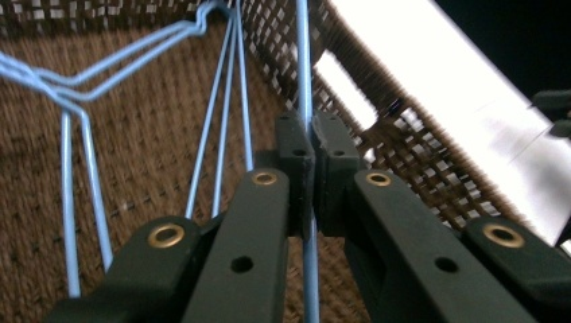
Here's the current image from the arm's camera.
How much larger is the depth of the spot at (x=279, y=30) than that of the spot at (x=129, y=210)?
8.1 cm farther.
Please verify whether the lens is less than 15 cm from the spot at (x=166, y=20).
nope
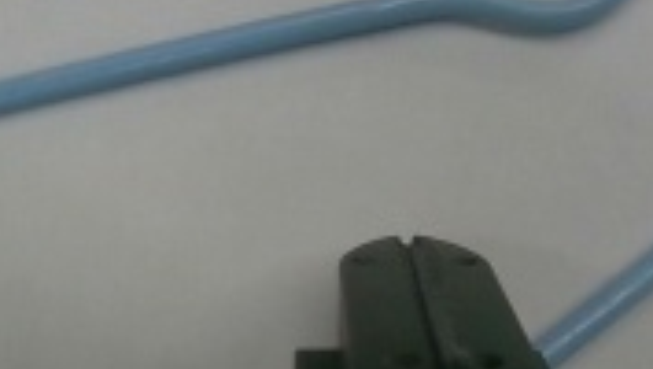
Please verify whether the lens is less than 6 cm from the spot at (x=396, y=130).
nope
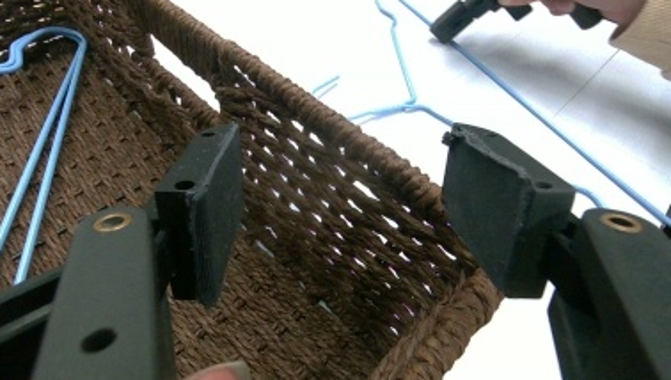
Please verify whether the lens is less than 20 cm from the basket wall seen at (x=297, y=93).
yep
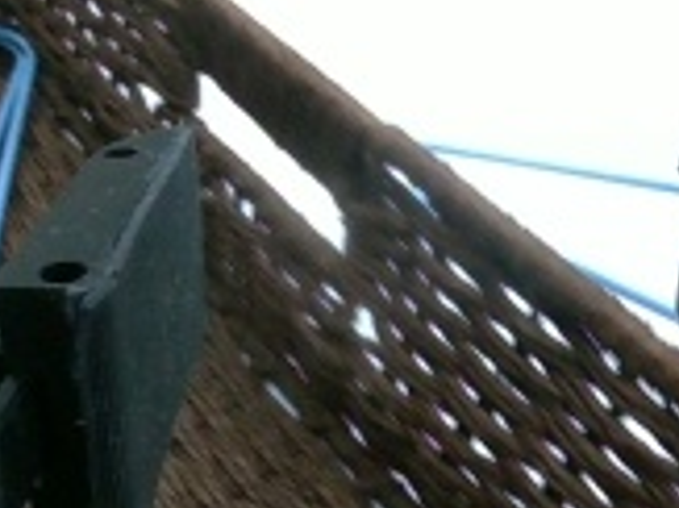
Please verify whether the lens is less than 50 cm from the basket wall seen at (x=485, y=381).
yep
